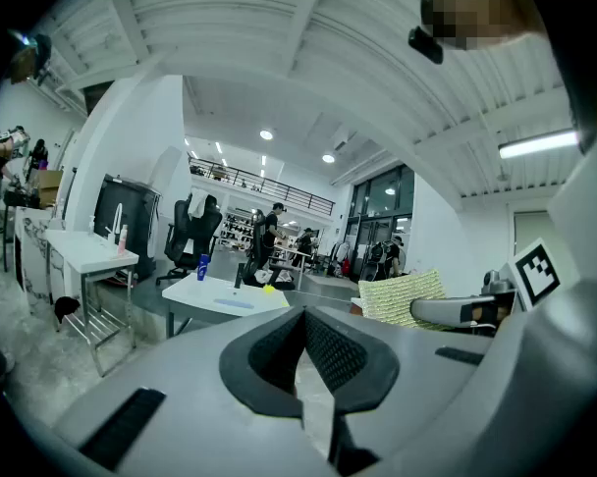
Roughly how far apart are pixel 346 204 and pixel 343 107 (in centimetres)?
547.3

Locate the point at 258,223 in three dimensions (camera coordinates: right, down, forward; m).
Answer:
(-0.418, -0.160, 1.524)

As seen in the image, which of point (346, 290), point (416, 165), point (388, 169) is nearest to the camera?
point (416, 165)

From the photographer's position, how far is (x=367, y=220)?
526.3 centimetres

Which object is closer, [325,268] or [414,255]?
[414,255]

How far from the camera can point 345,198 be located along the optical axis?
6518 mm

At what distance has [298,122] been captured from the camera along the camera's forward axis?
13.720ft

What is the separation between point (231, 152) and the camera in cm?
565.1

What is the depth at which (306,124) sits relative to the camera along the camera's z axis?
422.6 cm

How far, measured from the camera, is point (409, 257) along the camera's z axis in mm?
3117

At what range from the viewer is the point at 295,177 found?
6.546 m

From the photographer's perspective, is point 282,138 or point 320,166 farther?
point 320,166

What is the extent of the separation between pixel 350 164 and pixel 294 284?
6.122 metres

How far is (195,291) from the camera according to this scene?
72.2 cm

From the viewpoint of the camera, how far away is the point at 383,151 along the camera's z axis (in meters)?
4.164

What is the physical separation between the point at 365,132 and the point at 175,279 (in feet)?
9.632

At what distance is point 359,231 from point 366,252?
0.993 meters

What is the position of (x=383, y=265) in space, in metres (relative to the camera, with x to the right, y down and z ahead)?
(1.602, 0.517, 2.554)

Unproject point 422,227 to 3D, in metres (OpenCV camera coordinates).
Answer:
(3.021, -0.263, 2.973)

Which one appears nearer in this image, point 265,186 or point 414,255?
point 414,255

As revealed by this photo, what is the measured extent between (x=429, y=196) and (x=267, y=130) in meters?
5.637

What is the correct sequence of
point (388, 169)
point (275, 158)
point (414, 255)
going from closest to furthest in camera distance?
point (414, 255) < point (388, 169) < point (275, 158)

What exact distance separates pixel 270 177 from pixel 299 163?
1.519m
